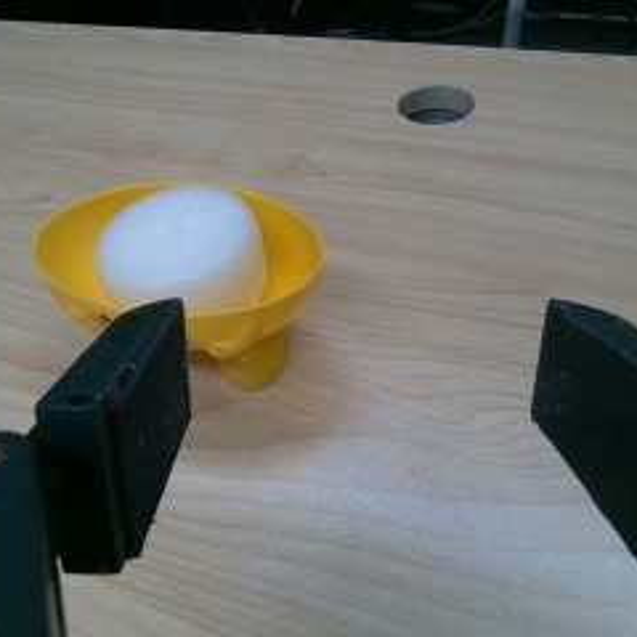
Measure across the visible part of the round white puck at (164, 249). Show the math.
Real size ≈ 6.3 cm
Edges: (96, 249), (261, 249)
Size in pixels = 261 − 96 = 165 px
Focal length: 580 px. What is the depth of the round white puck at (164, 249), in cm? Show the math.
Distance = focal length × real size / size in pixels = 580 × 6.3 / 165 = 22.1 cm
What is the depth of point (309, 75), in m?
0.43
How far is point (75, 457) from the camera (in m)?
0.07
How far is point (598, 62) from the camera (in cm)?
39.2
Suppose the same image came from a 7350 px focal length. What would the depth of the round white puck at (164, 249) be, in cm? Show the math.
Distance = focal length × real size / size in pixels = 7350 × 6.3 / 165 = 280.6 cm
